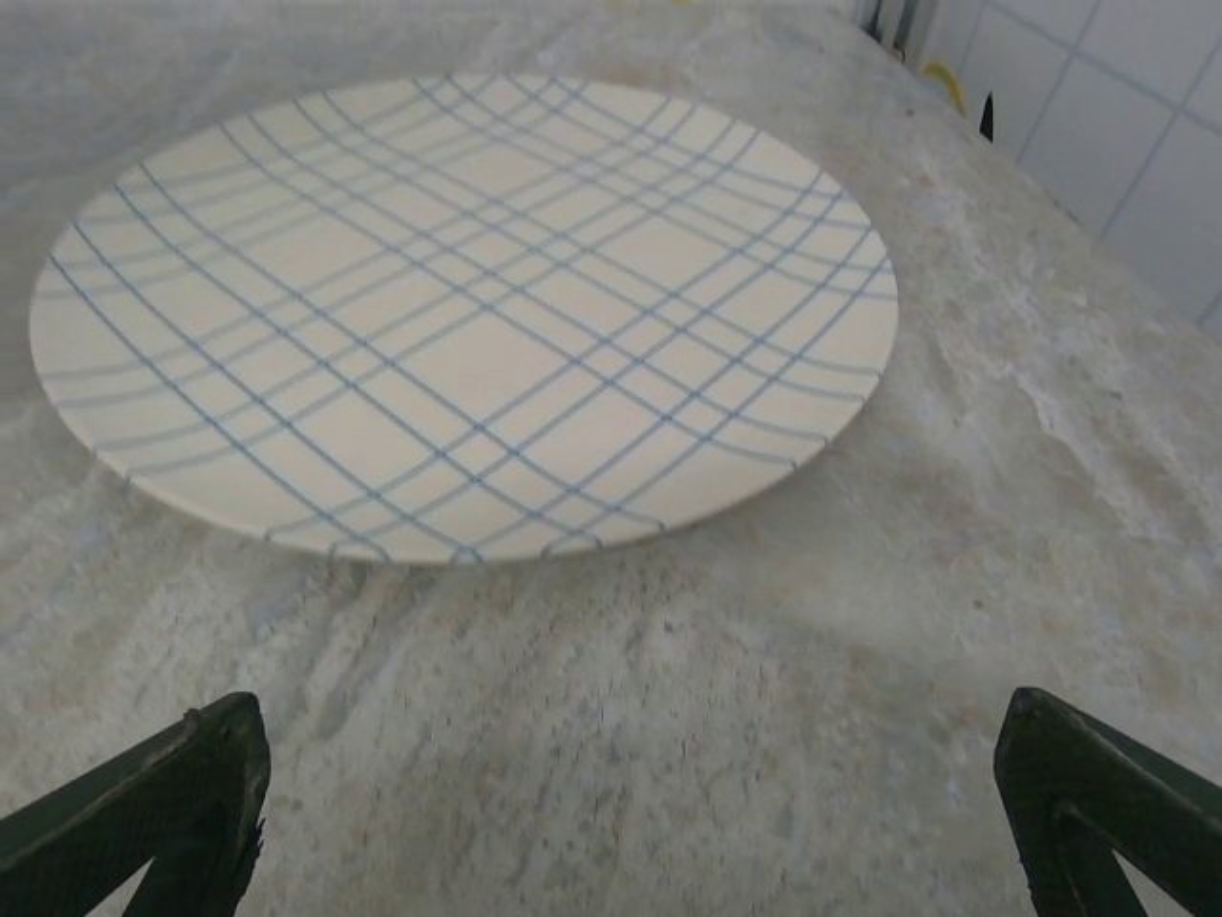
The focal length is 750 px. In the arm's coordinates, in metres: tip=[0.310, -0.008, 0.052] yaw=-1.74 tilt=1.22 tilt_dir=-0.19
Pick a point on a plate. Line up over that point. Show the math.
Plate: pixel (443, 319)
Where the gripper would land: (618, 845)
Gap right in the image: about -0.051 m
Gap up in the image: about 0.137 m
Image right, in the arm's axes = (cos(yaw), sin(yaw)) = (cos(-1.74), sin(-1.74)) = (-0.168, -0.986)
Image up, in the arm's axes = (-sin(yaw), cos(yaw)) = (0.986, -0.168)
Move = gap right * image right + gap up * image up = -0.051 * (-0.168, -0.986) + 0.137 * (0.986, -0.168) = (0.144, 0.027) m
New position = tip + move = (0.310, -0.008) + (0.144, 0.027) = (0.454, 0.019) m
Distance to move = sqrt(0.144^2 + 0.027^2) = 0.147 m
Lined up to begin with (within 0.02 m)? 0.147 >= 0.02, so no
